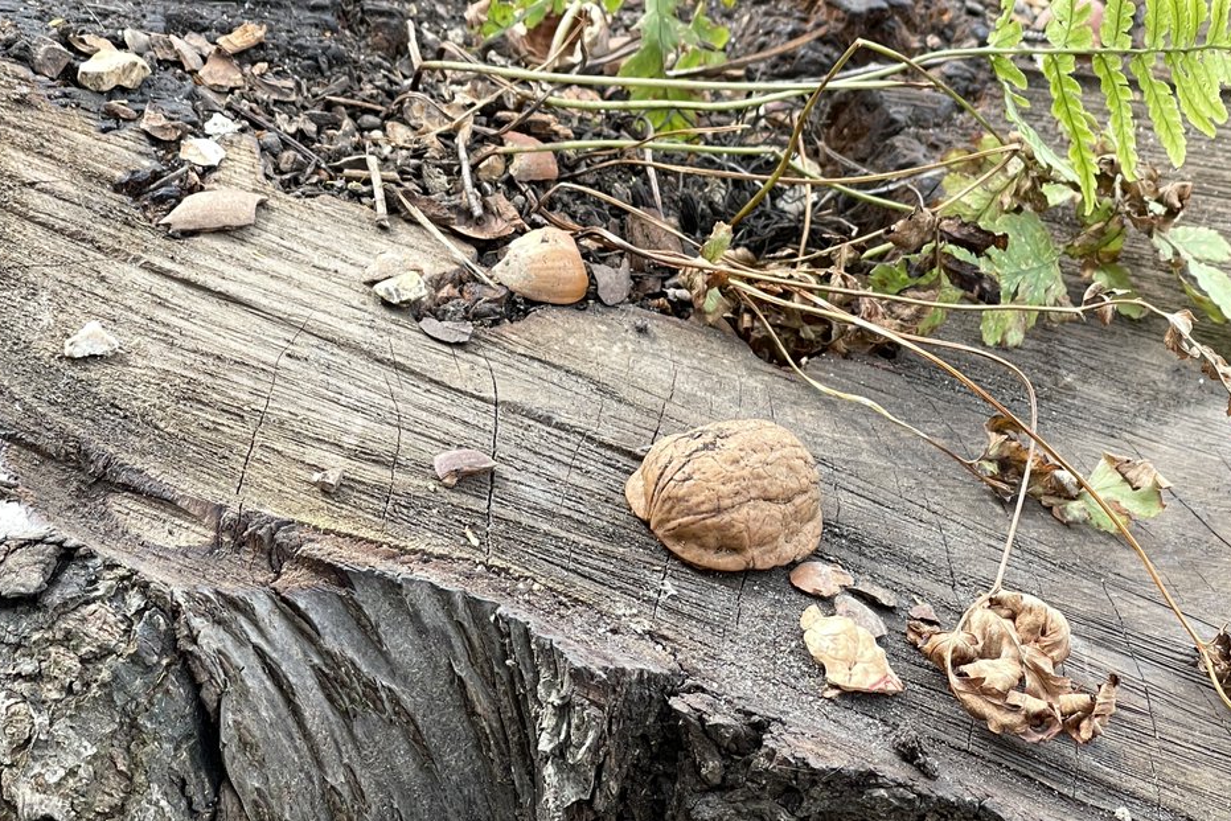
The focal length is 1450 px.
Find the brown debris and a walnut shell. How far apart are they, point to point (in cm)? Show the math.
Brown debris: pixel (1016, 669), depth ≈ 25.2 cm
Walnut shell: pixel (730, 496), depth ≈ 26.8 cm
Difference across the image ≈ 5.5 cm
Depth difference = 26.8 - 25.2 = 1.6 cm
Distance = sqrt(difference across the image^2 + depth difference^2) = sqrt(5.5^2 + 1.6^2) = 5.7 cm
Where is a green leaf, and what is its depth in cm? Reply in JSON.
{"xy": [1022, 276], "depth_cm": 34.9}
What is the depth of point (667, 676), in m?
0.251
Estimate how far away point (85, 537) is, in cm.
25.0
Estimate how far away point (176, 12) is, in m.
0.375
